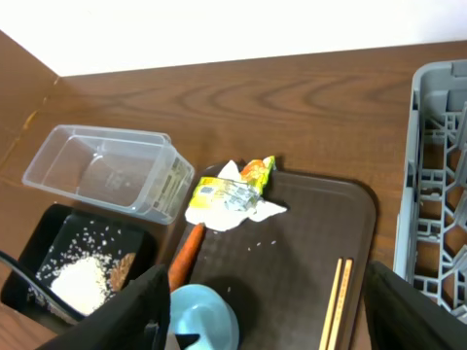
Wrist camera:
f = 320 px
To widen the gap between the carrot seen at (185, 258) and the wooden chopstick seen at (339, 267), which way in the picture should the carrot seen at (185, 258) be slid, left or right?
Left
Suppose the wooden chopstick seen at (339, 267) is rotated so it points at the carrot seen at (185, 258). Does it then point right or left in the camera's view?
Left
